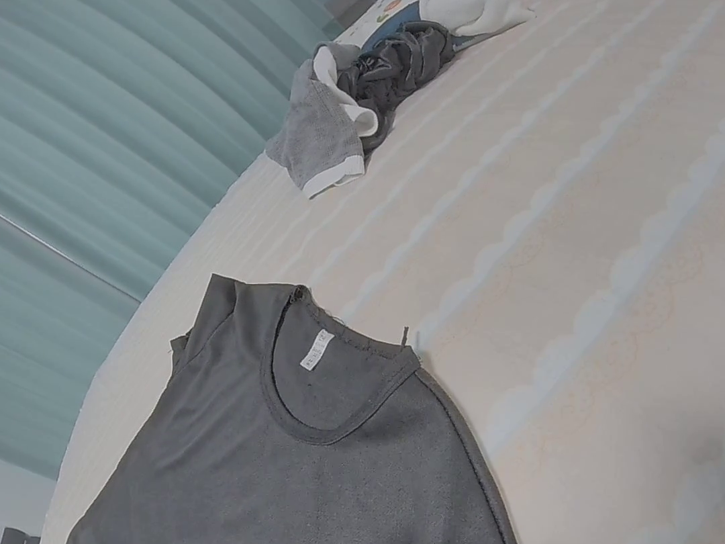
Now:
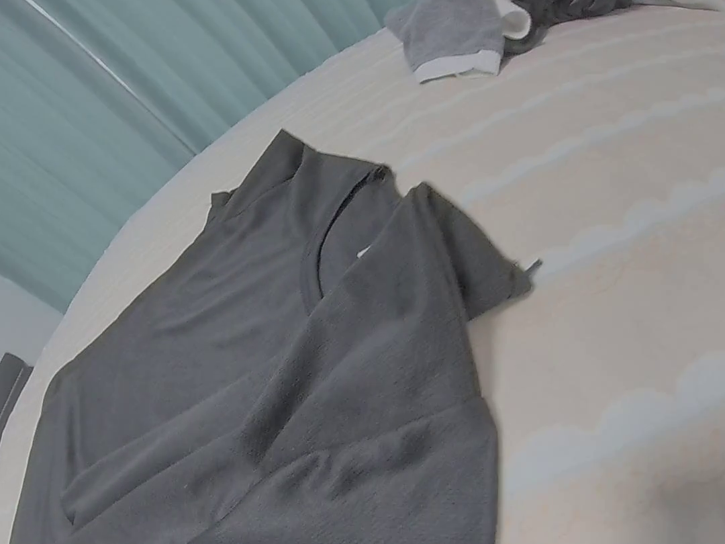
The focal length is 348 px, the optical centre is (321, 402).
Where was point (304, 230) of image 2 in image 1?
[255, 355]
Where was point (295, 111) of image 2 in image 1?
[217, 245]
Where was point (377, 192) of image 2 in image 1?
[301, 309]
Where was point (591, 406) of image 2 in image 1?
[481, 415]
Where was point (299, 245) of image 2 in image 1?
[254, 369]
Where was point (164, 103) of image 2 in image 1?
[99, 261]
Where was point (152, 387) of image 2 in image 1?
[169, 517]
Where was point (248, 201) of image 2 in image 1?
[203, 340]
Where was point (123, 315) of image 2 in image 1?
[120, 464]
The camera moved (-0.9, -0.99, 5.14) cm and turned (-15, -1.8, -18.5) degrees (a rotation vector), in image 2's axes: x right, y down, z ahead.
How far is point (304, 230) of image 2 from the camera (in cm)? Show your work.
Match in image 1: (255, 355)
Lens distortion: too large to triangulate
Estimated depth ≈ 24.4 cm
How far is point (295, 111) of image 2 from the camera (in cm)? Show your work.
Match in image 1: (217, 245)
Lens distortion: too large to triangulate
Estimated depth ≈ 53.7 cm
